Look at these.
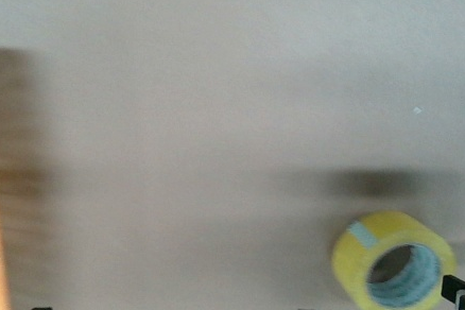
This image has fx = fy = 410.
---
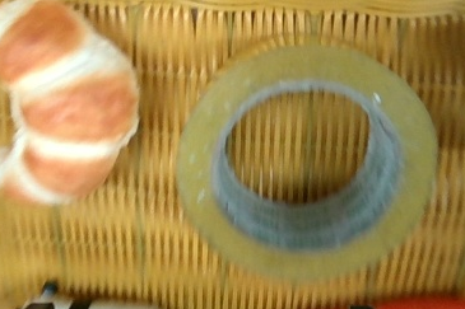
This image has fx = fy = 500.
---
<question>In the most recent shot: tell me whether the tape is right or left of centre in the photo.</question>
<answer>right</answer>
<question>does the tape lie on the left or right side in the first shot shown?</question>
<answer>right</answer>
